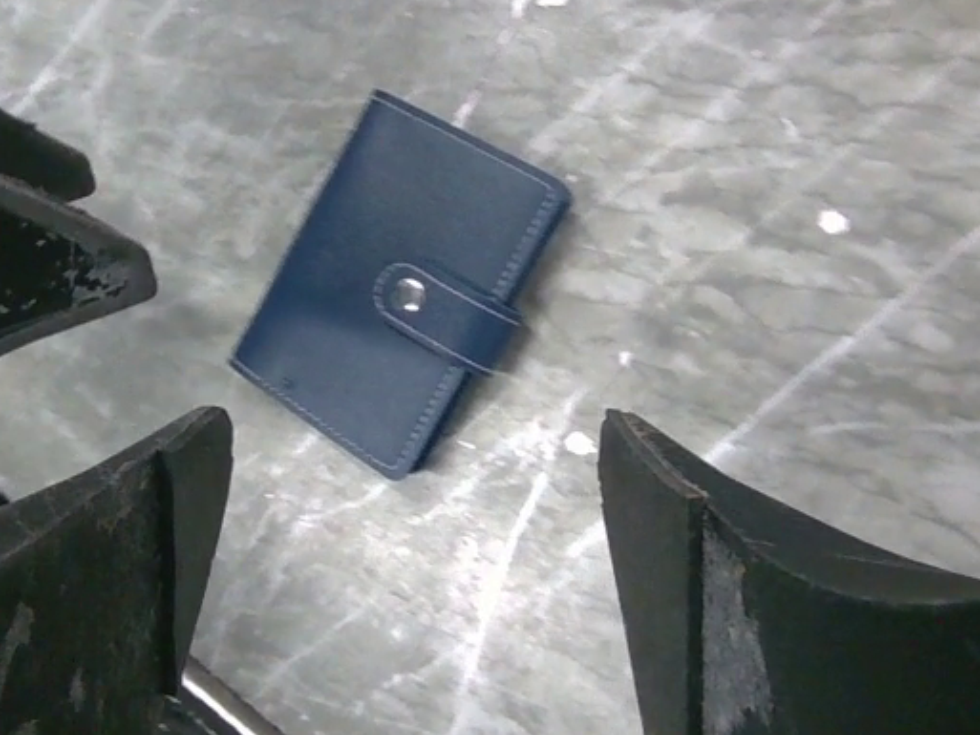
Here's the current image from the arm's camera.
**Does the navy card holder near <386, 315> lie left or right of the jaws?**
left

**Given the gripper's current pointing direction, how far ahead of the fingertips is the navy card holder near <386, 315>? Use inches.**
3.3

